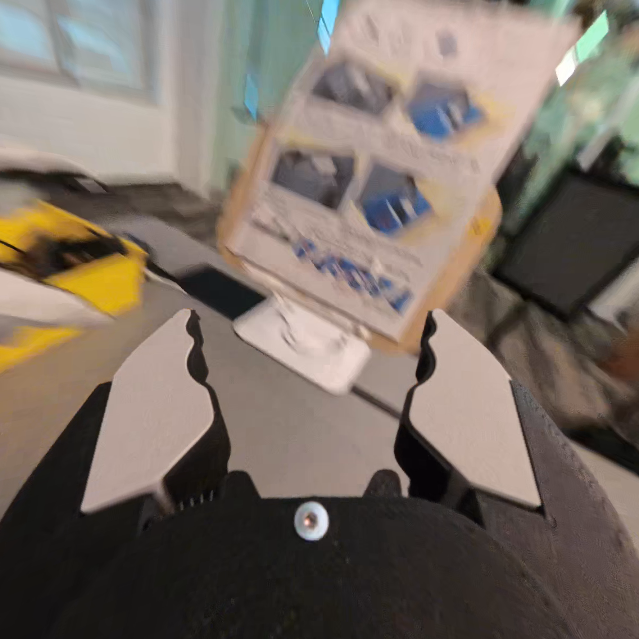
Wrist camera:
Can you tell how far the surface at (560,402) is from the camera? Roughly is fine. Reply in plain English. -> About 185 cm.
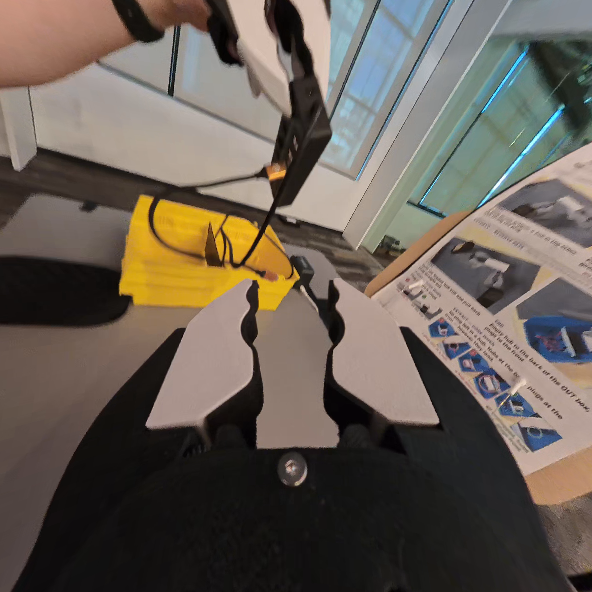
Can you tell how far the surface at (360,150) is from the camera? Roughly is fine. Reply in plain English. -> About 312 cm.
